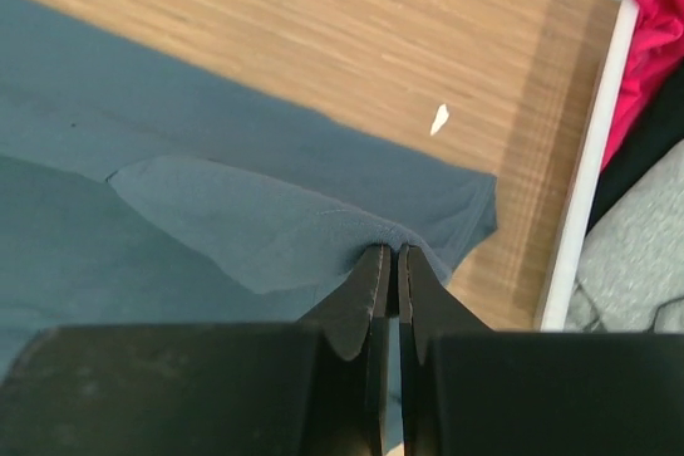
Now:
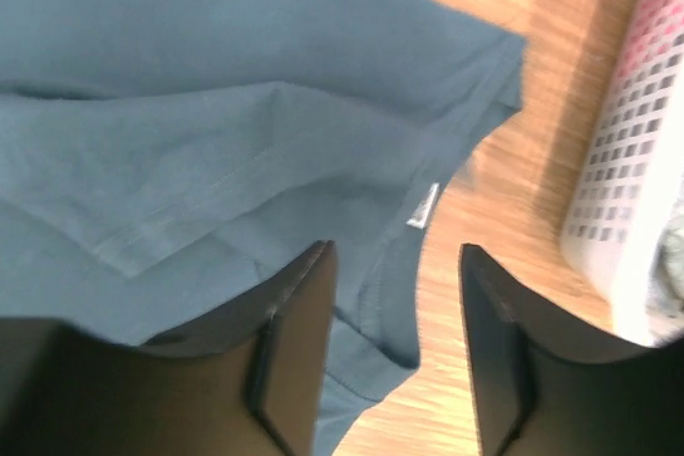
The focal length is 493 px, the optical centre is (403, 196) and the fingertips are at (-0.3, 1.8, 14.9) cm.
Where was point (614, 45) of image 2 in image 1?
[564, 183]
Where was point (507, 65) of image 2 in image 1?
[485, 199]
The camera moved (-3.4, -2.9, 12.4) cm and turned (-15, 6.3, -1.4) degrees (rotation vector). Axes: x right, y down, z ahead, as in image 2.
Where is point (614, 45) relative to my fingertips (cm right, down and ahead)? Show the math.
Same point in image 1: (564, 183)
Lens distortion: small
With the camera's turn undone = (564, 183) rotated by (15, -6.3, 1.4) degrees = (513, 56)
Disparity in x = 513 - 614 = -101 px
Pixels from centre = 513 - 403 = 110 px
Depth = (focal length · move right - pixels from centre · move ahead) / disparity = (493 · (-3.4) - 110 · 12.4) / (-101) = (-1676.2 - 1364) / (-101) = -3040.2 / (-101) = 30.1 cm
Right of the camera = (x - centre x) · depth / focal length = (614 - 403) · 30.1 / 493 = 12.9 cm
Down from the camera = (y - centre y) · depth / focal length = (45 - 196) · 30.1 / 493 = -9.2 cm
Offset = (right, down, depth) - fingertips = (12.9, -9.2, 30.1) - (-0.3, 1.8, 14.9) = (13.2, -11.0, 15.2) cm
Between the fingers? no
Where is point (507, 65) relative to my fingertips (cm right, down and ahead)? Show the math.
Same point in image 1: (485, 199)
Lens distortion: small
With the camera's turn undone = (485, 199) rotated by (15, -6.3, 1.4) degrees = (433, 69)
Disparity in x = 433 - 507 = -74 px
Pixels from centre = 433 - 403 = 30 px
Depth = (focal length · move right - pixels from centre · move ahead) / disparity = (493 · (-3.4) - 30 · 12.4) / (-74) = (-1676.2 - 372) / (-74) = -2048.2 / (-74) = 27.7 cm
Right of the camera = (x - centre x) · depth / focal length = (507 - 403) · 27.7 / 493 = 5.8 cm
Down from the camera = (y - centre y) · depth / focal length = (65 - 196) · 27.7 / 493 = -7.4 cm
Offset = (right, down, depth) - fingertips = (5.8, -7.4, 27.7) - (-0.3, 1.8, 14.9) = (6.1, -9.2, 12.8) cm
Between the fingers? no
